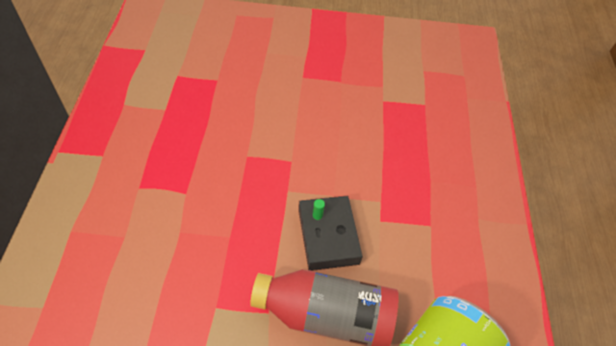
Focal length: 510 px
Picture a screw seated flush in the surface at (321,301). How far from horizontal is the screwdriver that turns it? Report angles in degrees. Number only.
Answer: 74
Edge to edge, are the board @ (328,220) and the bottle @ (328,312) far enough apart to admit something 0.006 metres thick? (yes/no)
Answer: Yes
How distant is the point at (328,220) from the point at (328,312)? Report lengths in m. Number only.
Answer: 0.109
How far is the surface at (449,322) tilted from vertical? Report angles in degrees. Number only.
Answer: 62
